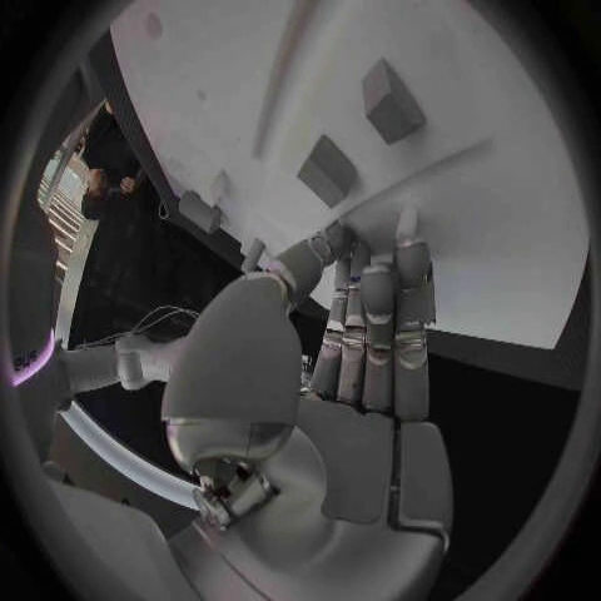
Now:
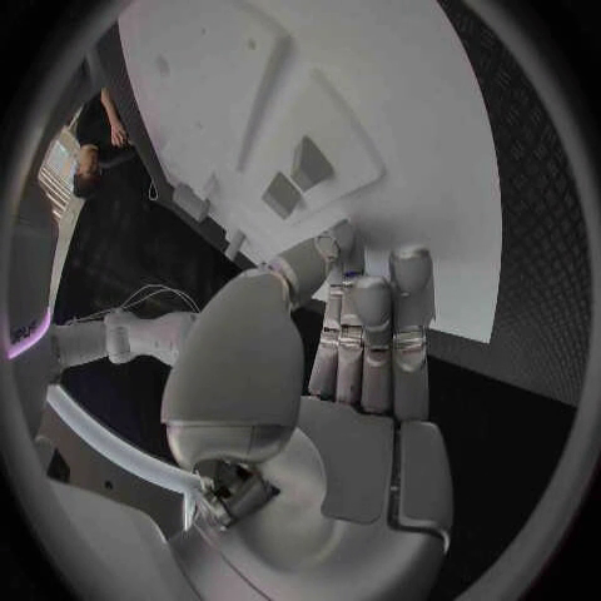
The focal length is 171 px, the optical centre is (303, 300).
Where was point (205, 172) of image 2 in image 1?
[213, 168]
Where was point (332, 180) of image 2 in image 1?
[415, 141]
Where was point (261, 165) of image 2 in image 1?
[290, 137]
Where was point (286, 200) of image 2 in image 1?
[340, 176]
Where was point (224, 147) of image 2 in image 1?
[237, 120]
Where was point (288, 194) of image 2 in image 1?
[340, 168]
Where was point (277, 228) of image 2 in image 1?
[308, 231]
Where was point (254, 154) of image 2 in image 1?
[281, 122]
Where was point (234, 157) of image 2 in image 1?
[251, 131]
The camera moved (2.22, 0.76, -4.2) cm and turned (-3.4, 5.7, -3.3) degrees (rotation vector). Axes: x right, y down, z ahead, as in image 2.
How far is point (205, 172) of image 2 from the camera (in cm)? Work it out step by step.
Match in image 1: (213, 168)
Lens distortion: too large to triangulate
Depth ≈ 15.2 cm
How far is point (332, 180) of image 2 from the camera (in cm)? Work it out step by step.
Match in image 1: (415, 141)
Lens distortion: too large to triangulate
Depth ≈ 8.7 cm
